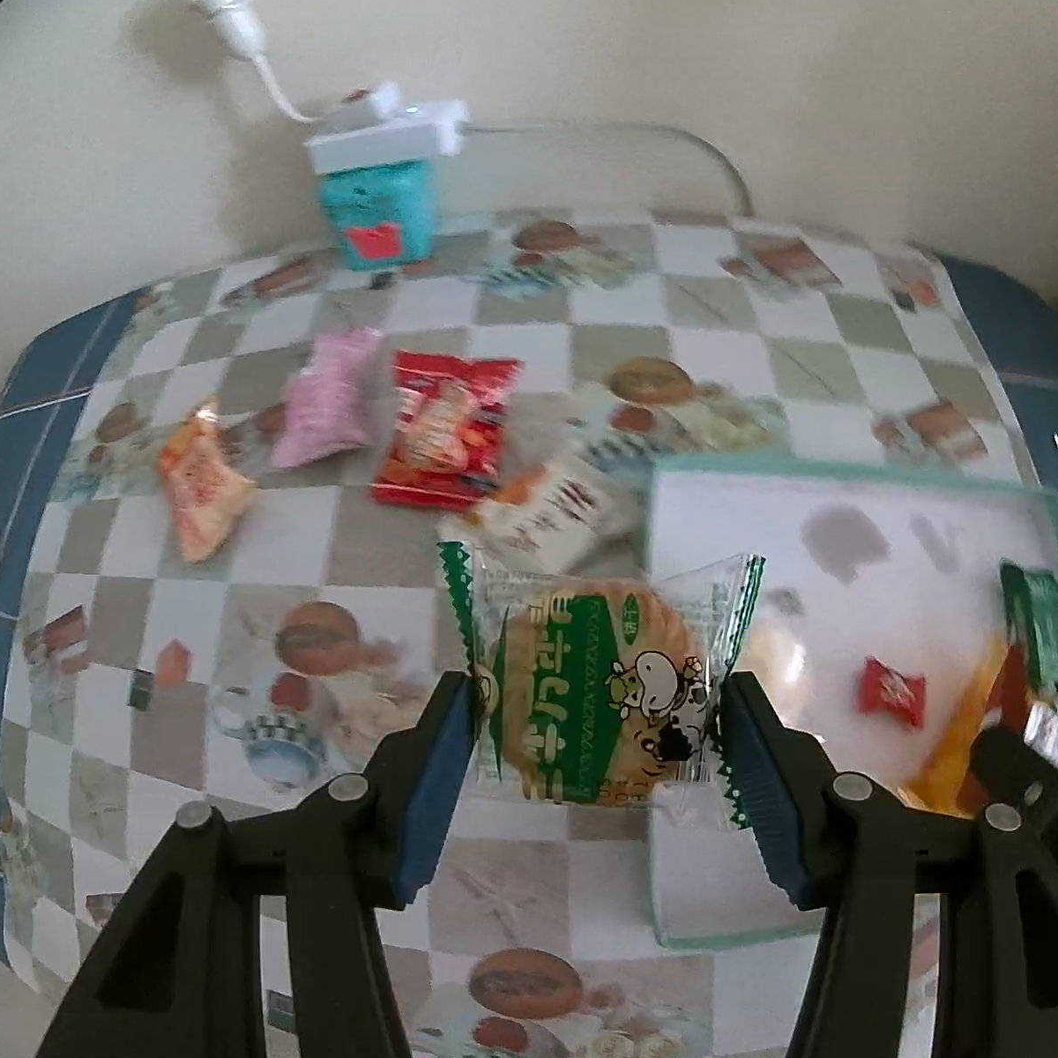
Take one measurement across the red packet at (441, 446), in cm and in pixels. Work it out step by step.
Real size: about 8.1 cm
Edges: (431, 507), (458, 357)
Size in the image = sqrt((458 - 431)^2 + (507 - 357)^2) = 152 px
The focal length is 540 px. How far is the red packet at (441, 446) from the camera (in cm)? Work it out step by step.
Distance = focal length * real size / size in the image = 540 * 8.1 / 152 = 28.8 cm
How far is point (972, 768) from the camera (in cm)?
12.4
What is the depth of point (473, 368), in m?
0.269
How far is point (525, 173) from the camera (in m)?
0.366
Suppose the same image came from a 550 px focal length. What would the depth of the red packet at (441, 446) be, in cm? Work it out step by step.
Distance = focal length * real size / size in the image = 550 * 8.1 / 152 = 29.3 cm
